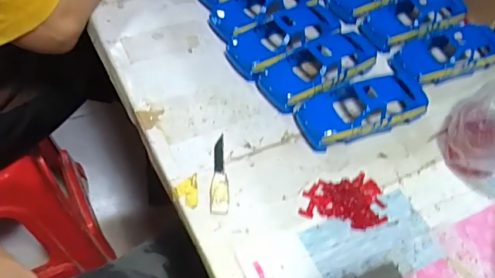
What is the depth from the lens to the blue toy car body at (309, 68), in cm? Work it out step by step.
Edge pixels: (264, 96), (367, 41)
Actual size across the line of sight ~ 11.8 cm
Size in pixels = sqrt((367 - 264)**2 + (96 - 41)**2) = 117 px
Focal length ~ 430 px
Depth = focal length * actual size / size in pixels = 430 * 11.8 / 117 = 43.4 cm
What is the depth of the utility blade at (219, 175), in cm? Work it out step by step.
Edge pixels: (221, 133), (221, 214)
Actual size across the line of sight ~ 7.1 cm
Size in pixels = 214 - 133 = 81 px
Depth = focal length * actual size / size in pixels = 430 * 7.1 / 81 = 37.7 cm
